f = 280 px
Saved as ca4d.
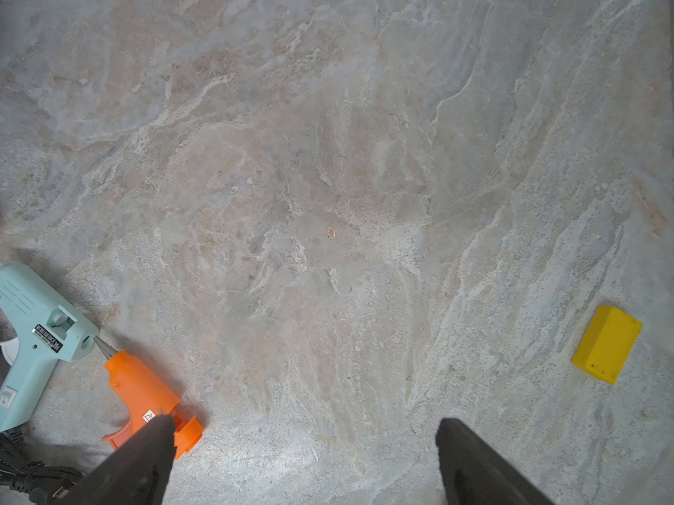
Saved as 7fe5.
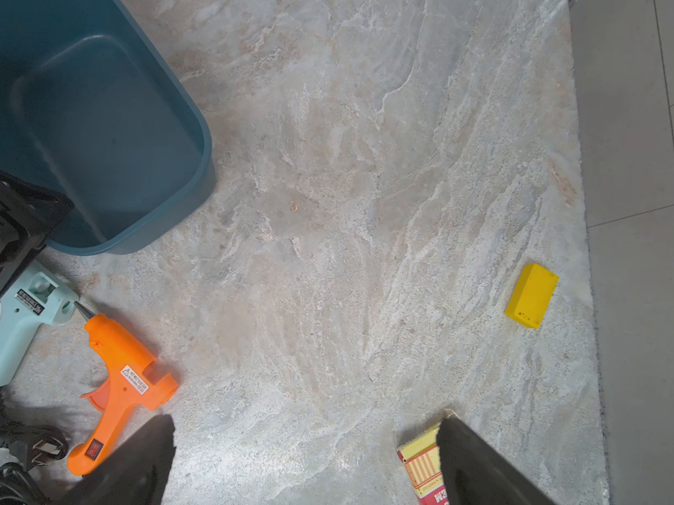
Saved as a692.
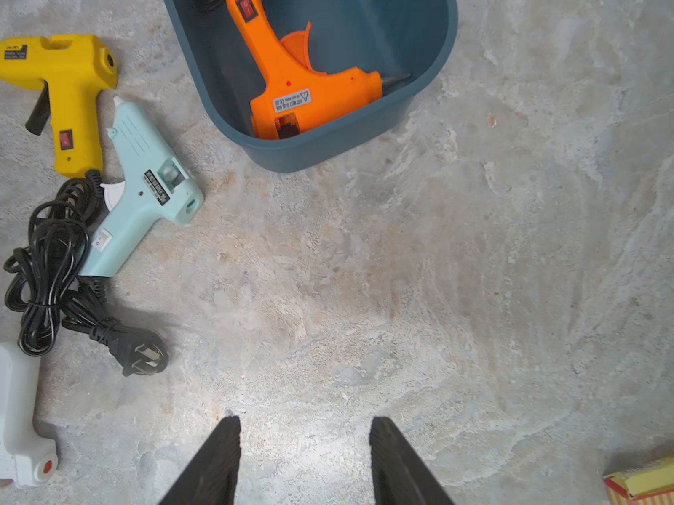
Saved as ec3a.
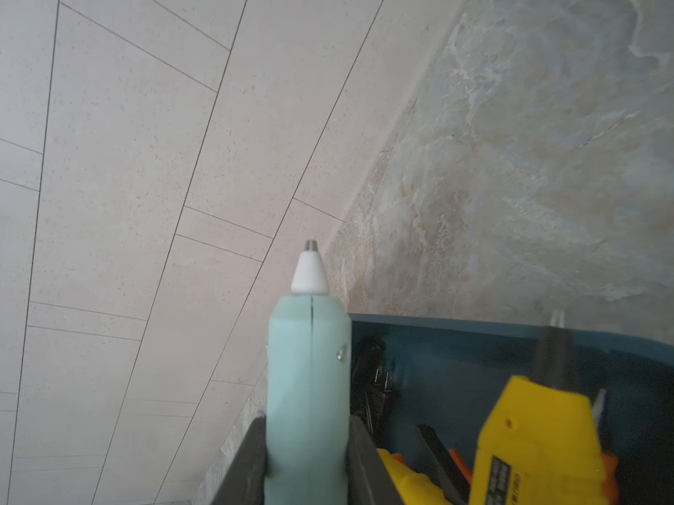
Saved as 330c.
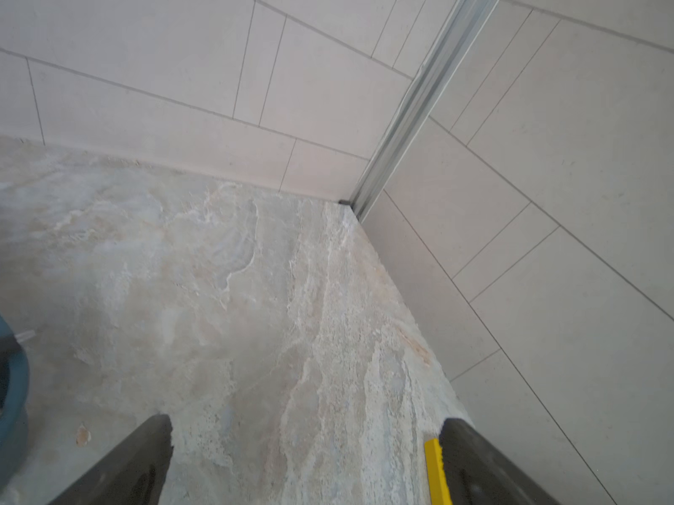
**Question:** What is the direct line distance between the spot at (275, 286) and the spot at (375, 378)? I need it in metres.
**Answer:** approx 0.136 m

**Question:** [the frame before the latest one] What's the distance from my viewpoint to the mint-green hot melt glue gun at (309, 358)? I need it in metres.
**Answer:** Roughly 0.071 m from the viewpoint.

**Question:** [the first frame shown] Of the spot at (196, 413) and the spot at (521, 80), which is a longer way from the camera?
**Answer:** Looks like the spot at (521, 80).

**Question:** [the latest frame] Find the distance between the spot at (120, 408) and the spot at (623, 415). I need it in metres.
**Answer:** Best guess: 0.395 m.

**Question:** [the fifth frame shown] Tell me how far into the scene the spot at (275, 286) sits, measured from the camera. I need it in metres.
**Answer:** Approximately 0.306 m.

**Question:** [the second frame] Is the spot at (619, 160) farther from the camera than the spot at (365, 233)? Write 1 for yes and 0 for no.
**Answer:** 1

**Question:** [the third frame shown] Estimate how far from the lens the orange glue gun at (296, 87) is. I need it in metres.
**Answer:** About 0.220 m.

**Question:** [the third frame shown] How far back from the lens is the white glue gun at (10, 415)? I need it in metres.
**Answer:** It's roughly 0.189 m from the lens.

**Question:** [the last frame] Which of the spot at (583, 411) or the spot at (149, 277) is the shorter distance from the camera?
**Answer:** The spot at (149, 277) is closer to the camera.

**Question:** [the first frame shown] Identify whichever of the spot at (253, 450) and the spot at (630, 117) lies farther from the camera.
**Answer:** It would be the spot at (630, 117).

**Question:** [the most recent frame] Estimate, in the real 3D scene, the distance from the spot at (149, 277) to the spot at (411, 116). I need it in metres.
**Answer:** The distance is about 0.417 m.

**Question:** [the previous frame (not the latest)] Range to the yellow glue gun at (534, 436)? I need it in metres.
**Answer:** It's roughly 0.098 m from the lens.

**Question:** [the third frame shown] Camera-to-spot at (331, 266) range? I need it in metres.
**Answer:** Its depth is about 0.234 m.

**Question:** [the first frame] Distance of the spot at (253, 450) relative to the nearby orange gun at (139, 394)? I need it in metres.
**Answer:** Around 0.114 m, point to point.

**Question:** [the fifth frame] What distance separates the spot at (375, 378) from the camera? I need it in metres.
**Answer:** The depth is 0.284 m.

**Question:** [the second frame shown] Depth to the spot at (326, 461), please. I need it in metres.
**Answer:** Somewhere near 0.280 m.

